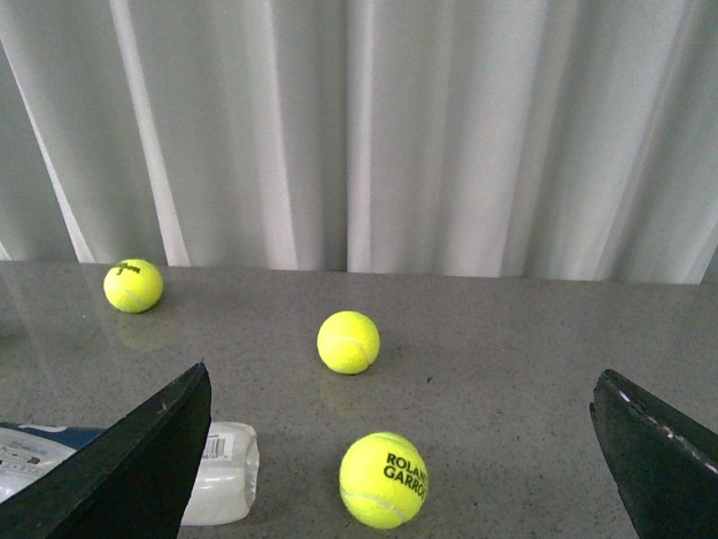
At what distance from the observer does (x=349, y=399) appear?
470mm

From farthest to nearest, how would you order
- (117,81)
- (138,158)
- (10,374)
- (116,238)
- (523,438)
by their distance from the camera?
(116,238) > (138,158) > (117,81) > (10,374) > (523,438)

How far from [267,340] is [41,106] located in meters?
0.414

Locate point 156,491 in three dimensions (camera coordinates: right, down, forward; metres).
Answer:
(-0.035, 0.039, 0.078)

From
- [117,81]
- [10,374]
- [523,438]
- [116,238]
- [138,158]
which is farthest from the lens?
[116,238]

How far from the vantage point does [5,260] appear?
72.1 cm

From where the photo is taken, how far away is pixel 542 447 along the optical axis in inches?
16.53

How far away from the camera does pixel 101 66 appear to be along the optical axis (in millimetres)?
590

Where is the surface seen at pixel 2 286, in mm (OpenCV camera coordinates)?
(-515, 25, 653)

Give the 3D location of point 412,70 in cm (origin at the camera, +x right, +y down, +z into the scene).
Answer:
(6.7, -24.5, 56.7)

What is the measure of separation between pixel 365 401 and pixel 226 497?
0.192 m

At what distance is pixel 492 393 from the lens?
48.0 cm

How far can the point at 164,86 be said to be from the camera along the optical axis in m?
0.567

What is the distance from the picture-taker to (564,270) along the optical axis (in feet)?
2.328

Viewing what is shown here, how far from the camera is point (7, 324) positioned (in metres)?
0.575

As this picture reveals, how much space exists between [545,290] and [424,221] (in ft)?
0.663

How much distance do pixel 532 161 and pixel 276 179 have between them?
354mm

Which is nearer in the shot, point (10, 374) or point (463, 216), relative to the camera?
point (10, 374)

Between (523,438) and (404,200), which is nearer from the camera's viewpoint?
(523,438)

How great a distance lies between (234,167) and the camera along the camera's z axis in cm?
66.0

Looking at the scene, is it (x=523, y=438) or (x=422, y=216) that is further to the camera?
(x=422, y=216)

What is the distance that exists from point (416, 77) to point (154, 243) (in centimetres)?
47.2

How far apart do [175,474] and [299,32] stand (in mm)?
554
